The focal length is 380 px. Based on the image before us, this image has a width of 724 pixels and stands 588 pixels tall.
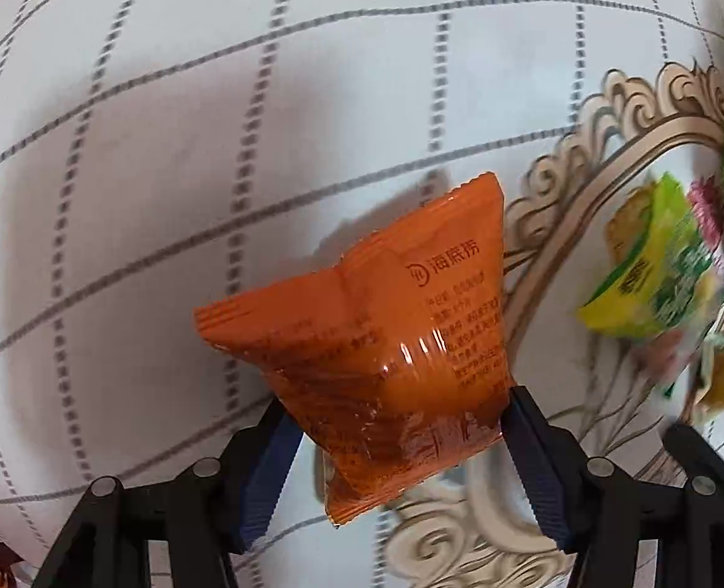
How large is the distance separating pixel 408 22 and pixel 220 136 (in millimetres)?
62

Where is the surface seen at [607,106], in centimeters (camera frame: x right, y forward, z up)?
(8.8, 10.5, 7.0)

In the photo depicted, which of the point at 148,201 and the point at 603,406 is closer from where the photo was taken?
the point at 148,201

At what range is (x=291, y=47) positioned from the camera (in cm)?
8.6

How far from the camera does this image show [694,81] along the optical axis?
107 millimetres

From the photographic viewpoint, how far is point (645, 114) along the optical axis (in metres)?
0.11

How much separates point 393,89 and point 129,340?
0.10 m

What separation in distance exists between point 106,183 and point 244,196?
0.136 ft

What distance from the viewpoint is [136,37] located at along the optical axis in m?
0.08

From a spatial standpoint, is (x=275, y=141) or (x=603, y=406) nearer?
(x=275, y=141)

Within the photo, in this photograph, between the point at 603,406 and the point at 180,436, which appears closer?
the point at 180,436

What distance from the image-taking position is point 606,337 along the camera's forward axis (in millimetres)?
121

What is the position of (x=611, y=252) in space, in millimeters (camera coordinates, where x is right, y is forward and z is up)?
(89, 115, 15)

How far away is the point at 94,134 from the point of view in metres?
0.08

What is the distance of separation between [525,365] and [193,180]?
11.6 cm

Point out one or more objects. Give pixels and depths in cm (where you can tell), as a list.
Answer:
- green-and-yellow candy bag (660,283)
- orange snack packet (385,360)
- white tablecloth (212,119): 8.6 cm

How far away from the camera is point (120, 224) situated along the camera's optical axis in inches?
3.39

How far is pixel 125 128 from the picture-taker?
82mm
